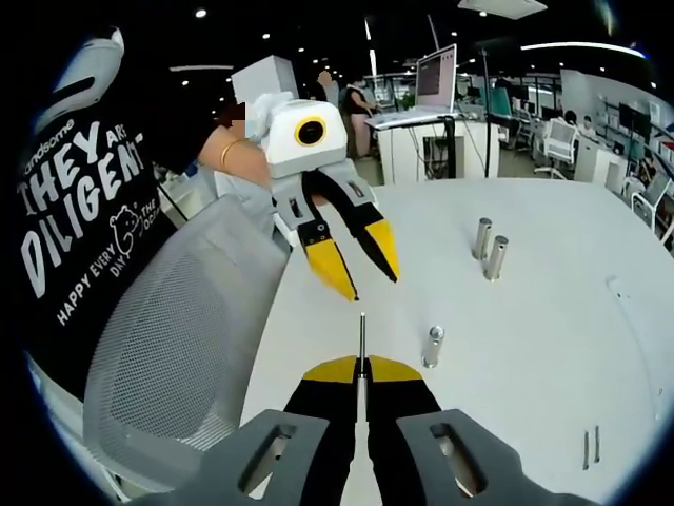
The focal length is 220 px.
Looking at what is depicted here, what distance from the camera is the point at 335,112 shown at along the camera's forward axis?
0.514ft

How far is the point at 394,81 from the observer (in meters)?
3.900

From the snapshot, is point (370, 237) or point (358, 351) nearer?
point (370, 237)

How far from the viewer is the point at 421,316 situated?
0.255 metres

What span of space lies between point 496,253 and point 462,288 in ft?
0.216

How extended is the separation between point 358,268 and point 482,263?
0.195 m

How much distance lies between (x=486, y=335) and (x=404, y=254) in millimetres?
181

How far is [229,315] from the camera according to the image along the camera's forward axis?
0.287m

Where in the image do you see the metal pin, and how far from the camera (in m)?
(432,346), 0.174 m

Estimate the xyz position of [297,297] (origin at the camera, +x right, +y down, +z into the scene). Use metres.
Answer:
(-0.080, 0.059, 0.319)

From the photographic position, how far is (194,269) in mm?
256

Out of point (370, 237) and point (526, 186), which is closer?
point (370, 237)

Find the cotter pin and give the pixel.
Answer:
(362, 342)

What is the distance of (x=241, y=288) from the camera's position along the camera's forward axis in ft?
1.045

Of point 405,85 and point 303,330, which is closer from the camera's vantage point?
point 303,330

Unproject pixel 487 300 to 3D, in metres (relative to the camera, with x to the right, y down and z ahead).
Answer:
(0.175, 0.056, 0.247)

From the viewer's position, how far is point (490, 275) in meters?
0.268

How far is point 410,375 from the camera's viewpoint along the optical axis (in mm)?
84

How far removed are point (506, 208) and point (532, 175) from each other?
9.769 feet
